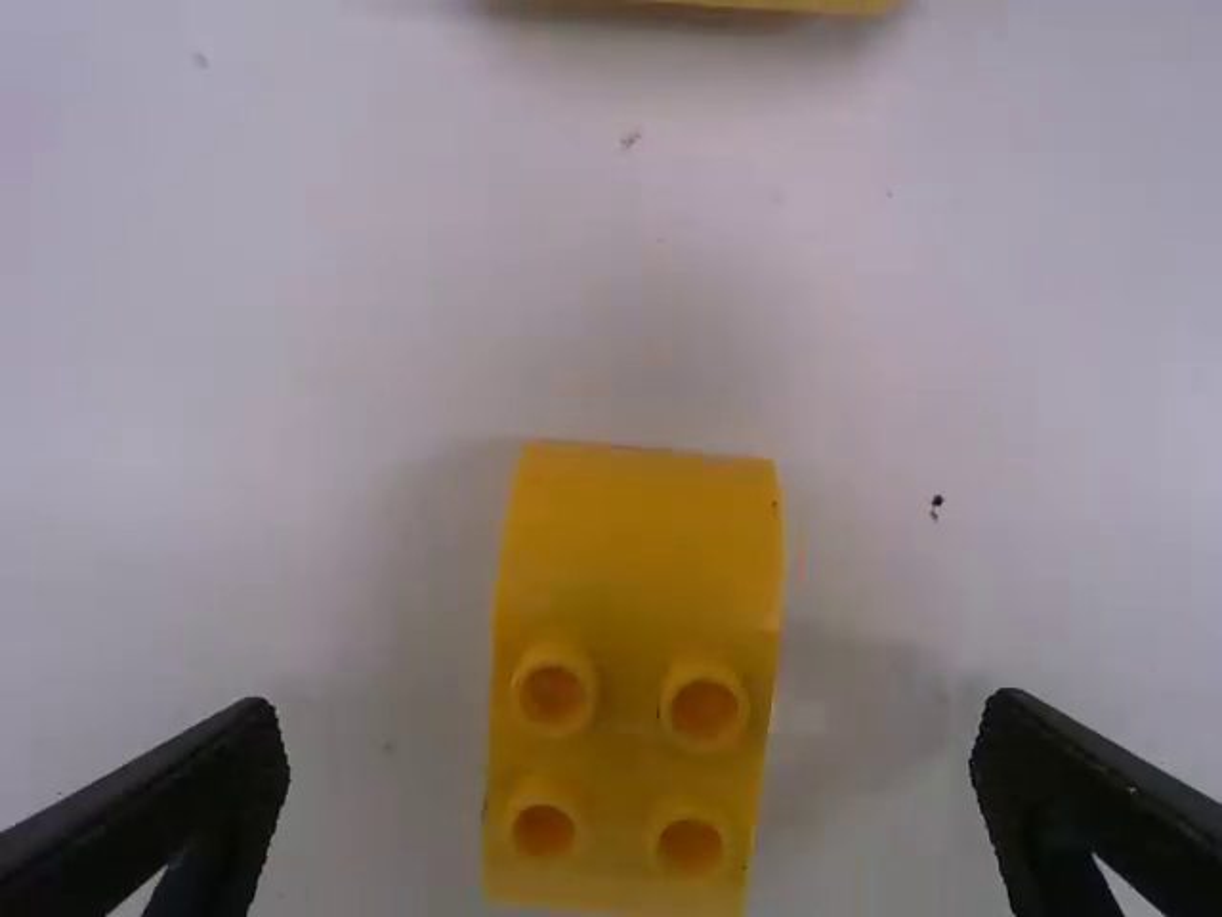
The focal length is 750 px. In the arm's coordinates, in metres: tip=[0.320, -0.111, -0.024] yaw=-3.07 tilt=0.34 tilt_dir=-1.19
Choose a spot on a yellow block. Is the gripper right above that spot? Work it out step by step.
Yellow block: pixel (642, 558)
Where the gripper would land: (631, 736)
Gap right in the image ≈ 0.003 m
Gap up in the image ≈ 0.026 m
Image right, in the arm's axes = (cos(yaw), sin(yaw)) = (cos(-3.07), sin(-3.07)) = (-0.997, -0.072)
Image up, in the arm's axes = (-sin(yaw), cos(yaw)) = (0.072, -0.997)
Move = gap right * image right + gap up * image up = 0.003 * (-0.997, -0.072) + 0.026 * (0.072, -0.997) = (-0.001, -0.026) m
New position = tip + move = (0.320, -0.111) + (-0.001, -0.026) = (0.319, -0.137) m
Distance to move = sqrt((-0.001)^2 + (-0.026)^2) = 0.026 m
Lined up (within 0.02 m)? 0.026 >= 0.02, so no
